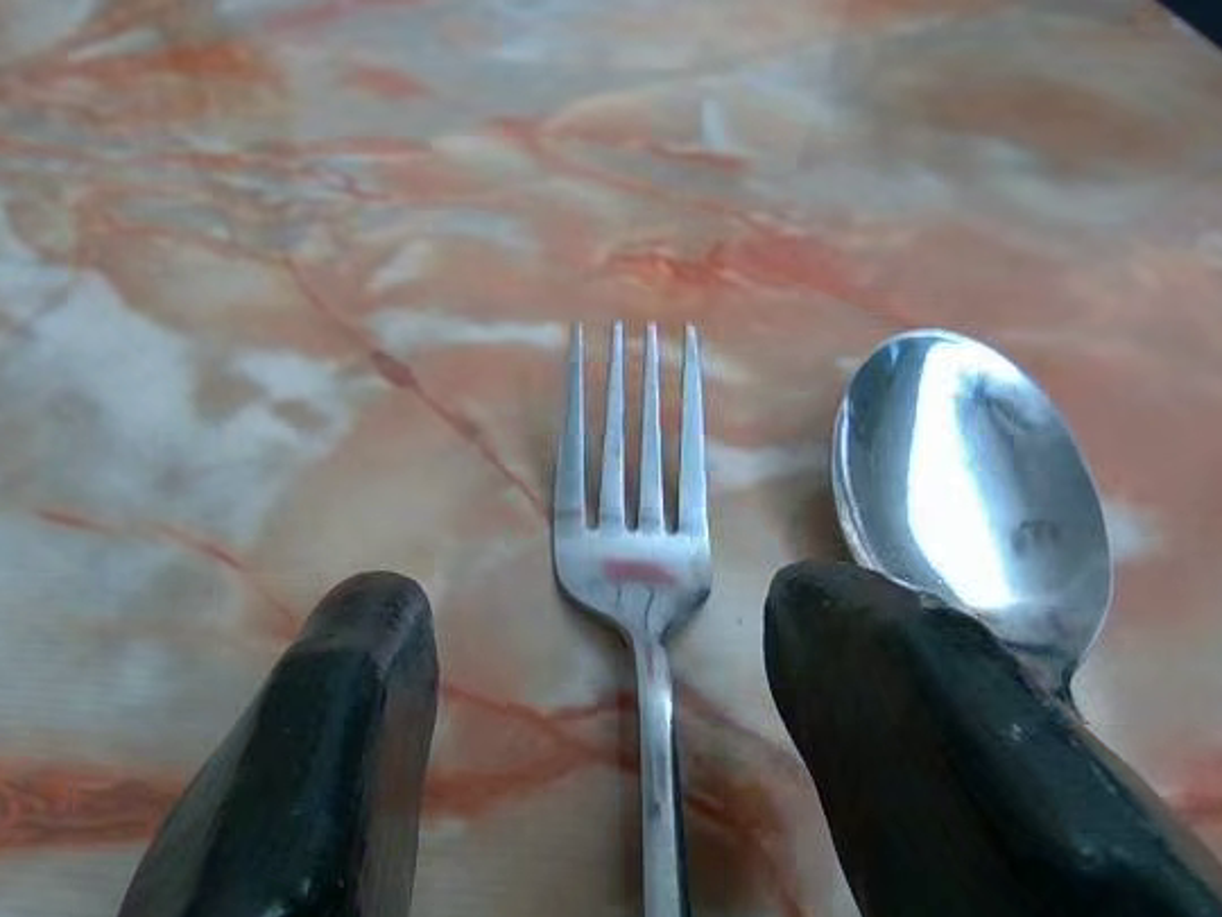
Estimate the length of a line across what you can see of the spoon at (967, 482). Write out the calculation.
Real span ≈ 4.4 cm
Opposite edges: (842, 400), (1113, 578)
Span in pixels = √((1113 - 842)² + (578 - 400)²) = 324 px
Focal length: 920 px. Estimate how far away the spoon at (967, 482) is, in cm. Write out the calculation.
Depth = focal length × real span / span in pixels = 920 × 4.4 / 324 = 12.5 cm
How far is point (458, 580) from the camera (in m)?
0.137
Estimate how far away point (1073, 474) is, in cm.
13.1
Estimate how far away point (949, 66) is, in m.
0.285
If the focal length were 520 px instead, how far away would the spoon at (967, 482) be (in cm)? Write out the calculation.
Depth = focal length × real span / span in pixels = 520 × 4.4 / 324 = 7.1 cm
